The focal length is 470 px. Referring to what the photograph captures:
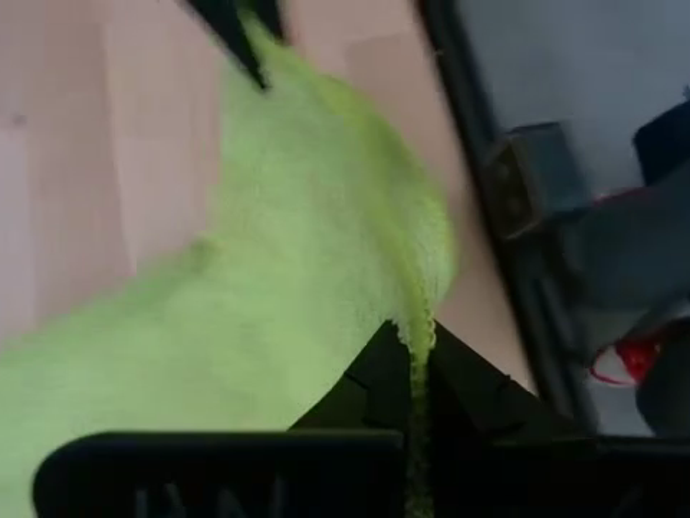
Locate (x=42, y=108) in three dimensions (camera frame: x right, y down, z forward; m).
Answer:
(-0.172, -0.085, 0.273)

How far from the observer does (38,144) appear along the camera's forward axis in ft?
0.875

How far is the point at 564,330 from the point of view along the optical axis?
228 mm

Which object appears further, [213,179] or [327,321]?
[213,179]

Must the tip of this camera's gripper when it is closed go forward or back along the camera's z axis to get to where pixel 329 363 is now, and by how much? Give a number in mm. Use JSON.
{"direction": "forward", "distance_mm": 117}

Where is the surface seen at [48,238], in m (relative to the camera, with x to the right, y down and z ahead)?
(-0.156, -0.011, 0.252)

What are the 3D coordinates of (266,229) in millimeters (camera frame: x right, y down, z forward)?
(-39, -15, 239)

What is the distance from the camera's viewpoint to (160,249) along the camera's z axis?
0.815 feet

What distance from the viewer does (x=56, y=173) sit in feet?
0.859

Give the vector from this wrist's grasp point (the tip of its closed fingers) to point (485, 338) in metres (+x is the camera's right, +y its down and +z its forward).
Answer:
(0.055, 0.020, 0.122)

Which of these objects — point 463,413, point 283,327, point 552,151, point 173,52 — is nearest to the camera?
point 463,413

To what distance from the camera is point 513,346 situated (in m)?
0.229

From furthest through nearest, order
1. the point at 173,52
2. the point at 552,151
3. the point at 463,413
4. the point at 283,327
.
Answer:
the point at 173,52 → the point at 283,327 → the point at 552,151 → the point at 463,413

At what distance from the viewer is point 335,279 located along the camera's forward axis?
0.724ft

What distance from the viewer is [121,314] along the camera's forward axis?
240 millimetres

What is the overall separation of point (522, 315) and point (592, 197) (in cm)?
6.8

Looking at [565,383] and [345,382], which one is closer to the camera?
[345,382]

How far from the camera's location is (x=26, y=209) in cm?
25.7

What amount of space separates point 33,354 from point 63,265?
0.046 m

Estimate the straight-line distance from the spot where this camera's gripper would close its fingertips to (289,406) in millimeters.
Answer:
136

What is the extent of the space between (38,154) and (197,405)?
16.5 cm

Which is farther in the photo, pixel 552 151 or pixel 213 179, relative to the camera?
pixel 213 179

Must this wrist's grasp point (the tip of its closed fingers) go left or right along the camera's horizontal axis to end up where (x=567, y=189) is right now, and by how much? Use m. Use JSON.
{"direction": "right", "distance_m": 0.080}

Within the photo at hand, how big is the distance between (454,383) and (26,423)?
0.239m

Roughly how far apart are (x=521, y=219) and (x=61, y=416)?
238 millimetres

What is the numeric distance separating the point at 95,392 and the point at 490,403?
224mm

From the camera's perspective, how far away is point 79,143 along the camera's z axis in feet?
0.874
